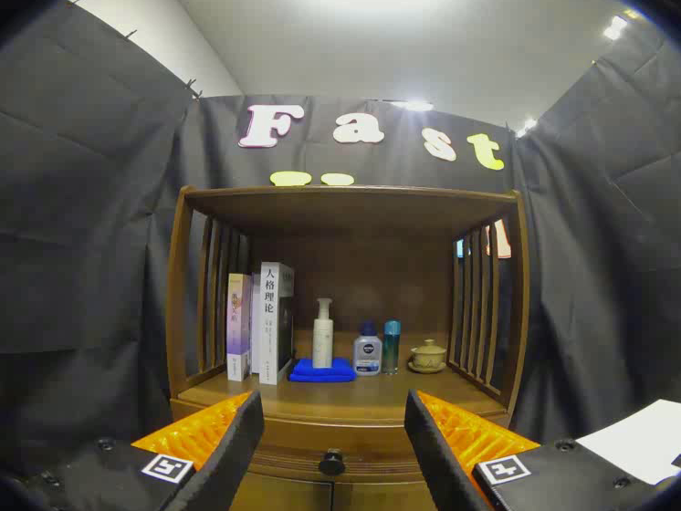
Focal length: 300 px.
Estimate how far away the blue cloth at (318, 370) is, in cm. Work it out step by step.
Actual span ~ 12.2 cm
Opposite edges: (293, 370), (353, 370)
Apparent span = 353 - 293 = 60 px
Depth = focal length * actual span / apparent span = 300 * 12.2 / 60 = 61.0 cm
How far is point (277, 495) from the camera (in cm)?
34.4
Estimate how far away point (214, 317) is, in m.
0.544
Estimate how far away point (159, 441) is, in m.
0.076
